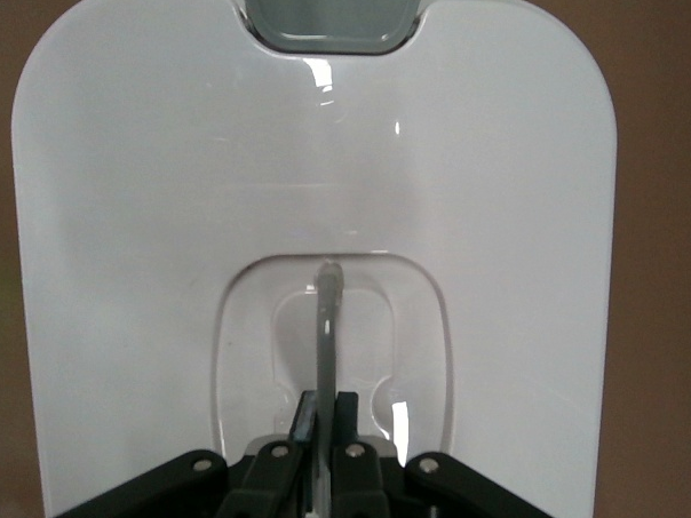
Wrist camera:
quick check: the thin grey handle @ [327, 331] or the spot at [264, 473] closer to cam?
The spot at [264, 473].
